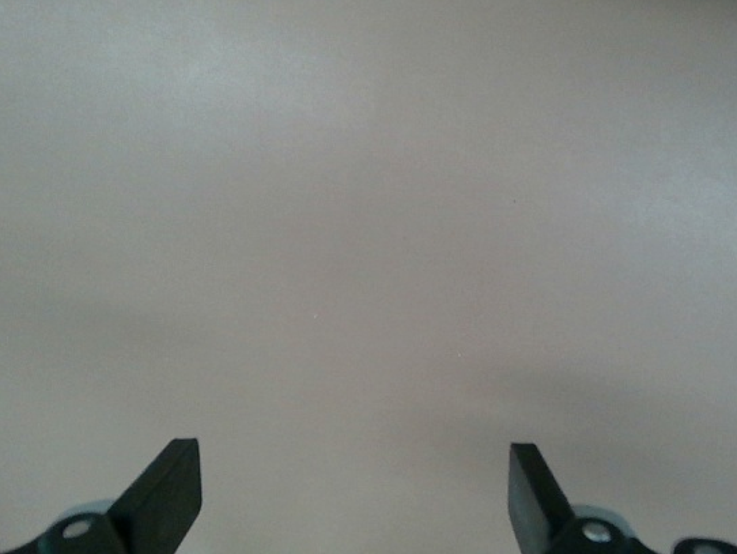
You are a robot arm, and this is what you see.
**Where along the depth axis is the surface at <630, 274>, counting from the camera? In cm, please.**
53 cm

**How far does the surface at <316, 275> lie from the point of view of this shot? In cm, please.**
56 cm

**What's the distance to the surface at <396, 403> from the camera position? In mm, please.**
572 mm

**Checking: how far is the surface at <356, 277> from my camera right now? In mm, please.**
555 mm

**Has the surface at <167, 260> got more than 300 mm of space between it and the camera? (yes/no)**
yes

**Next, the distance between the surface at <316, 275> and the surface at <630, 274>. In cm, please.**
33 cm

